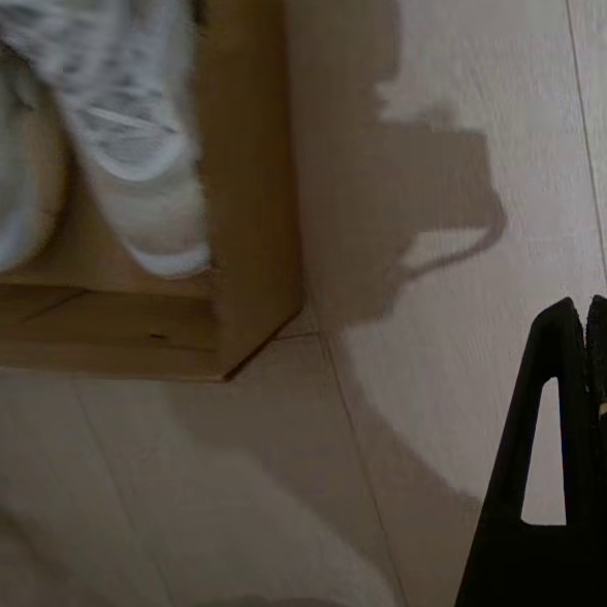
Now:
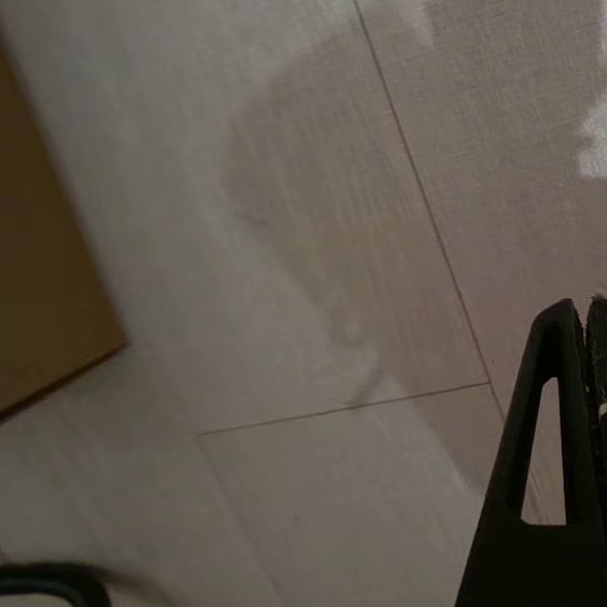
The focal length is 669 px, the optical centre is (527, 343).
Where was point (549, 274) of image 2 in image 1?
[369, 255]
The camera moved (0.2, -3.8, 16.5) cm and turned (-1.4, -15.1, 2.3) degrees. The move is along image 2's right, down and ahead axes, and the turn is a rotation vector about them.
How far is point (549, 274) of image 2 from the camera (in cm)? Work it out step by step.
Match in image 1: (369, 255)
Lens distortion: small
Corrected for the turn = (369, 255) rotated by (1.4, 15.1, -2.3) degrees = (544, 244)
Shift in y = 244 − 274 = -30 px
Pixels from centre = 244 − 343 = -99 px
Depth = (focal length × move down − pixels from centre × move ahead) / shift = (669 × (-3.8) − (-99) × 16.5) / (-30) = (-2542.2 − (-1633.5)) / (-30) = -908.7 / (-30) = 30.3 cm
